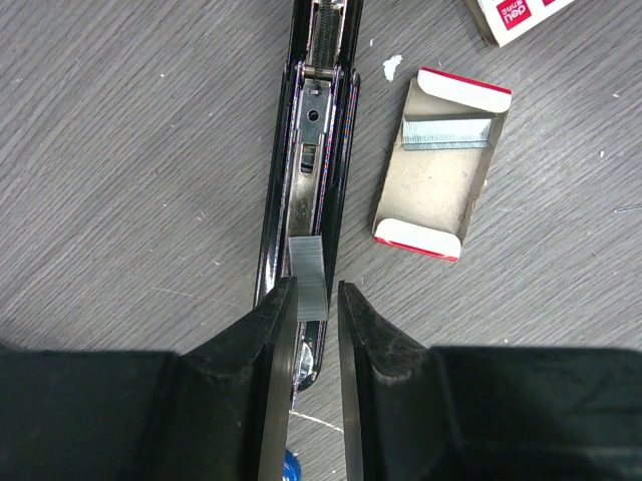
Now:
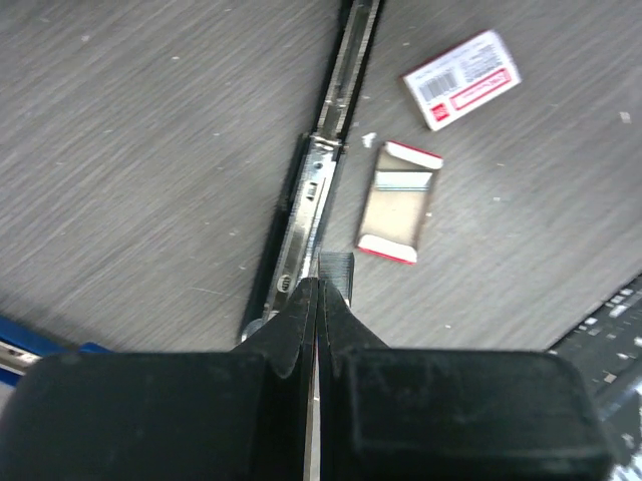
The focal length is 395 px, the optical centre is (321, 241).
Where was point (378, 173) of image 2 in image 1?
[406, 123]
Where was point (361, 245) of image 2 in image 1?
[378, 233]
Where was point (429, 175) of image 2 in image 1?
[488, 123]
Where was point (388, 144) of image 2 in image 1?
[422, 75]
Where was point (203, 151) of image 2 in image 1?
[147, 102]
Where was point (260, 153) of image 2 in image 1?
[227, 100]
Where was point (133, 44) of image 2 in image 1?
out of view
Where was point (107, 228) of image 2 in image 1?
[42, 215]
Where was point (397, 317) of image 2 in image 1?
[432, 327]
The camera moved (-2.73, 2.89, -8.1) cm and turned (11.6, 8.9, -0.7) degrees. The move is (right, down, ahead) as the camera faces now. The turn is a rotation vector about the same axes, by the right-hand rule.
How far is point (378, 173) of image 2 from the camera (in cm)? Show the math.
Match in image 1: (406, 123)
Lens distortion: small
Corrected for the turn = (406, 123) rotated by (-11.6, -8.9, 0.7) degrees = (342, 208)
Parallax in x = 342 - 378 = -36 px
Pixels from centre = 342 - 321 = 21 px
Depth = (focal length · move right - pixels from centre · move ahead) / parallax = (395 · (-2.73) - 21 · (-8.1)) / (-36) = (-1078.35 - (-170.1)) / (-36) = -908.25 / (-36) = 25.2 cm
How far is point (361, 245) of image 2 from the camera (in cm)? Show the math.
Match in image 1: (378, 233)
Lens distortion: small
Corrected for the turn = (378, 233) rotated by (-11.6, -8.9, 0.7) degrees = (316, 314)
Parallax in y = 314 - 245 = 69 px
Pixels from centre = 314 - 241 = 73 px
Depth = (focal length · move down - pixels from centre · move ahead) / parallax = (395 · 2.89 - 73 · (-8.1)) / 69 = (1141.55 - (-591.3)) / 69 = 1732.85 / 69 = 25.1 cm
